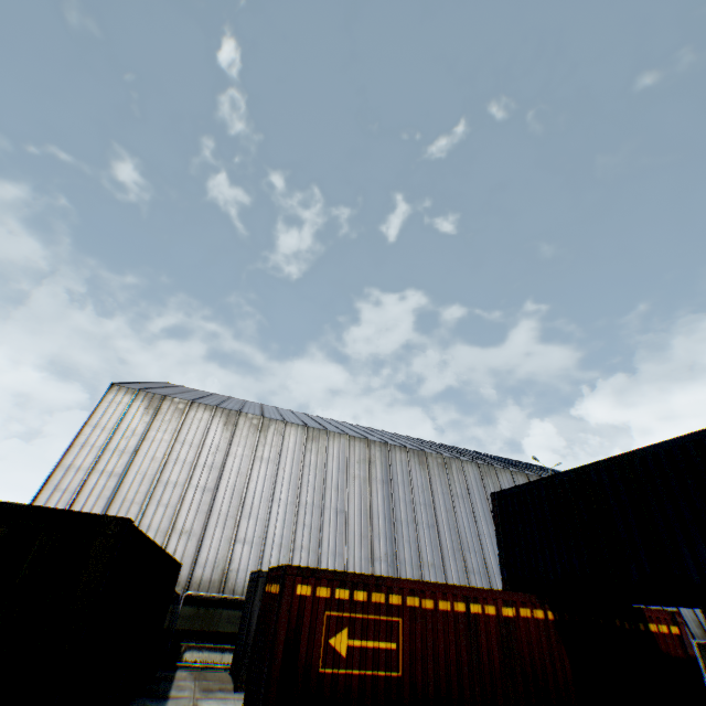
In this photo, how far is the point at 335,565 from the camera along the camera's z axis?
17.8 m

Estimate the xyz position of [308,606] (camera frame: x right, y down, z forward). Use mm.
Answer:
(-978, 5541, 7727)

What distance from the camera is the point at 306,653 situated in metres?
7.30

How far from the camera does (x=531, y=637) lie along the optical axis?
29.5 feet

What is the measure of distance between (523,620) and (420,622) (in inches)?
118

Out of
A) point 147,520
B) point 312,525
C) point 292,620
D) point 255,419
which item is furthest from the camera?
point 255,419

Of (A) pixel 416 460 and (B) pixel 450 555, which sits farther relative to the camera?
(A) pixel 416 460

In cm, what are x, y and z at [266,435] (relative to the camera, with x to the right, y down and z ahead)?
(-529, 502, 2155)

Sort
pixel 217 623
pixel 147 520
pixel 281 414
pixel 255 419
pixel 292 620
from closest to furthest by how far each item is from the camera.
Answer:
pixel 292 620, pixel 217 623, pixel 147 520, pixel 255 419, pixel 281 414

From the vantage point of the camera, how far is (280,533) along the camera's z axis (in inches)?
708

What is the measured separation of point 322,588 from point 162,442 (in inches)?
576

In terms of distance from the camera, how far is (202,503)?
695 inches

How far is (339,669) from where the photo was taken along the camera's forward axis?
7352mm

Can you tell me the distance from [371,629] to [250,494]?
489 inches

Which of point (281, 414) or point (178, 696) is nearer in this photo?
point (178, 696)

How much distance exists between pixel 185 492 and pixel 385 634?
528 inches

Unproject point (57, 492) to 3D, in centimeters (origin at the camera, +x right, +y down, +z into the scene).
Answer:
(-1329, 628, 1590)

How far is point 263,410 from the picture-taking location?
87.2 ft

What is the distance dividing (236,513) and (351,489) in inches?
260

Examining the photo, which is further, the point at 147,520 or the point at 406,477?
the point at 406,477

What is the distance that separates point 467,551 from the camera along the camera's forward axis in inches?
823

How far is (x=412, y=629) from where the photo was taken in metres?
8.19

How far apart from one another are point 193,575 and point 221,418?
8.21m
